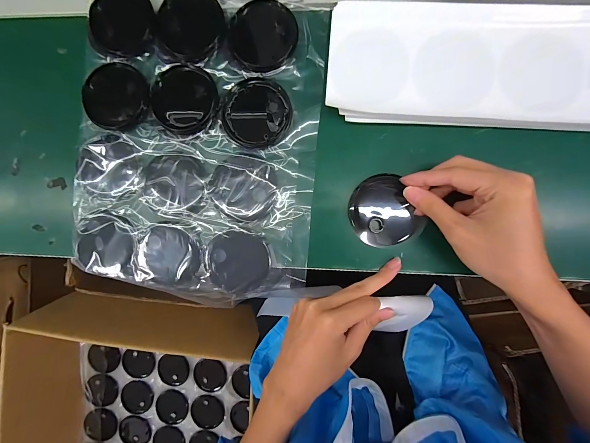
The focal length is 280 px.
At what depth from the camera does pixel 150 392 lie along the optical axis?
0.661m

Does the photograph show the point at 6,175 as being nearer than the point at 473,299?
Yes

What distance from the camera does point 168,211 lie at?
0.321 m

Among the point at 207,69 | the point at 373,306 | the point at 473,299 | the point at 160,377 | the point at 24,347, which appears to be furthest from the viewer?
the point at 160,377

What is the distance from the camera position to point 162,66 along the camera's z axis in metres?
0.325

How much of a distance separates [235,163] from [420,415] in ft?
1.209

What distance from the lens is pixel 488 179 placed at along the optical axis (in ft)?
0.768

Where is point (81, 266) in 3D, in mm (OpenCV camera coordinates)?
(-254, 54, 331)

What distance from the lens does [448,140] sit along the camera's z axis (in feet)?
1.021

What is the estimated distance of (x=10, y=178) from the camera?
1.151 feet

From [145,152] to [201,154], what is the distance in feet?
0.224

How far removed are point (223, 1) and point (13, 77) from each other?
0.932 ft

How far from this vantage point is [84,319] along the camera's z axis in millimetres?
546

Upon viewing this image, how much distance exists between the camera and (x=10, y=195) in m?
0.353

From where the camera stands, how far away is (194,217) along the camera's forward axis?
1.045 feet

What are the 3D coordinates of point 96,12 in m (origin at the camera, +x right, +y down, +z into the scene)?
(-0.232, -0.244, 0.325)

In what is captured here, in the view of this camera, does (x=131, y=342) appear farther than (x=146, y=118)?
Yes

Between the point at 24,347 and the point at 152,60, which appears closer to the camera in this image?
the point at 152,60

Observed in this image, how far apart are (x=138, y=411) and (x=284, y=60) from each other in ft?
2.643

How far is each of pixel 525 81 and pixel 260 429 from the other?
1.518 feet

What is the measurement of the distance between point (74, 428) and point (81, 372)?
12.6 cm

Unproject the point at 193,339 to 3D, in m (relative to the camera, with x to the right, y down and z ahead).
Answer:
(-0.194, 0.225, 0.531)

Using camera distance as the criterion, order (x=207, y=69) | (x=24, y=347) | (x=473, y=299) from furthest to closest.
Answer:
(x=24, y=347) > (x=473, y=299) > (x=207, y=69)
